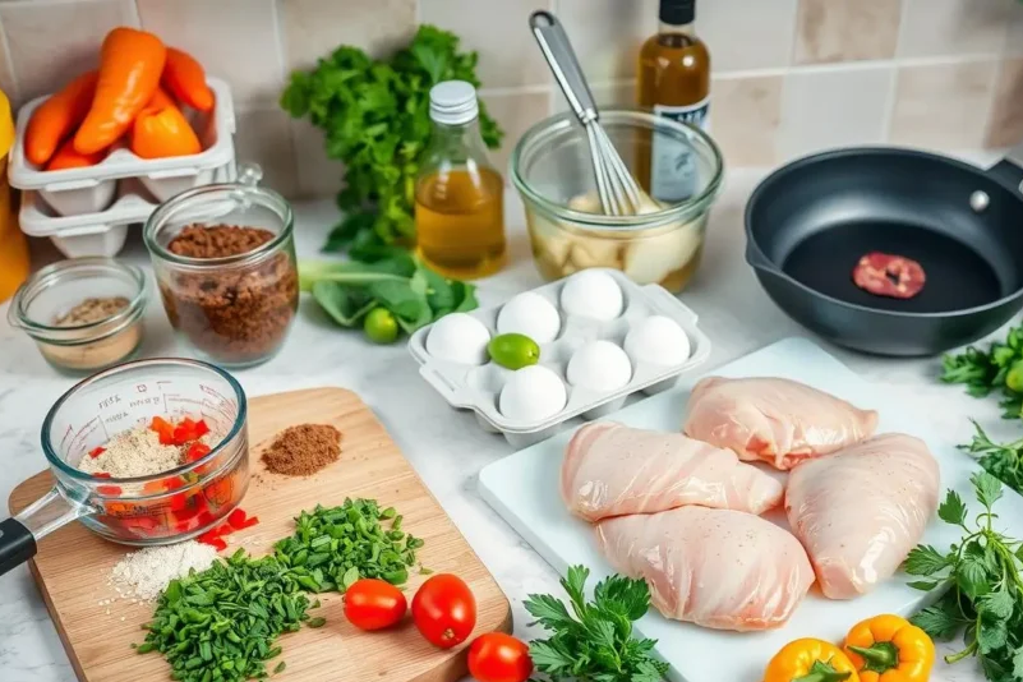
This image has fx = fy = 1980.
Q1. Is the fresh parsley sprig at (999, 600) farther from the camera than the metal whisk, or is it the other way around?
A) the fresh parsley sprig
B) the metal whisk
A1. B

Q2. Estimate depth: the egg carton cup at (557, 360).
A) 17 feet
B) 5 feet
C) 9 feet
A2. B

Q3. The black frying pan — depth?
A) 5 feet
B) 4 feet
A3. A

